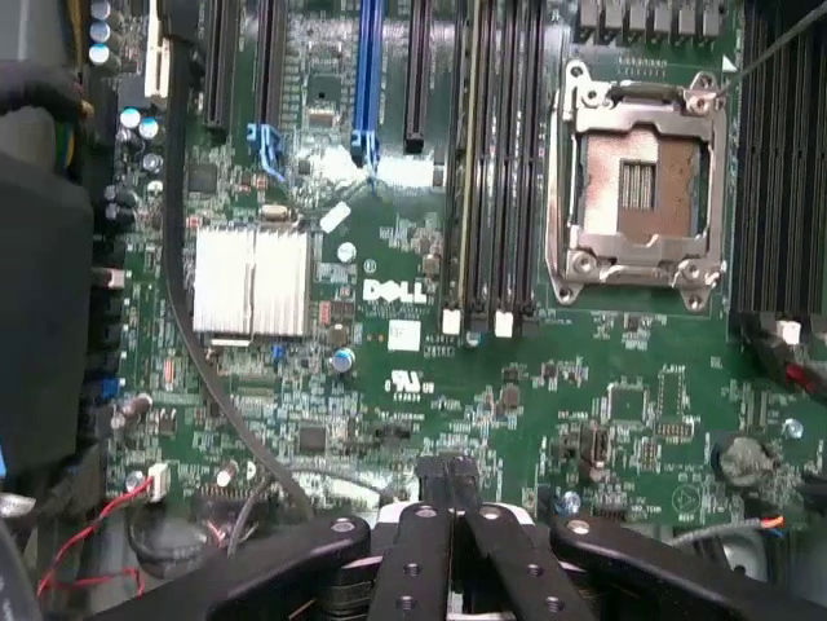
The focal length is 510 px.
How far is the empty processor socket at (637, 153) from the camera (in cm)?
21.2
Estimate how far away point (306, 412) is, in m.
0.211
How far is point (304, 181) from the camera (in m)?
0.211
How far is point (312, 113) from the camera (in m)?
0.212
